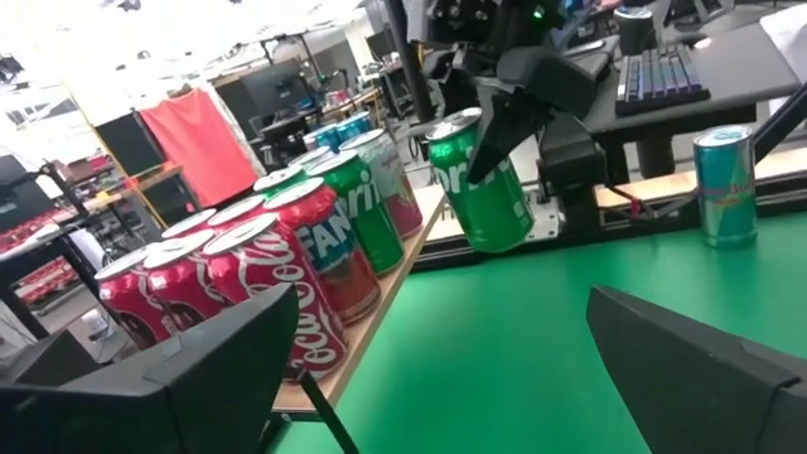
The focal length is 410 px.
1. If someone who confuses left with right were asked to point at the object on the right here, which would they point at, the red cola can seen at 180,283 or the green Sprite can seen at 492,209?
the red cola can
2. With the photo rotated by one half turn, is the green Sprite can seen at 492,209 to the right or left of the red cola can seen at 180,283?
left
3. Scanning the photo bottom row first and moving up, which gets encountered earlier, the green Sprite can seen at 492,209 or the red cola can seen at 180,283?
the red cola can
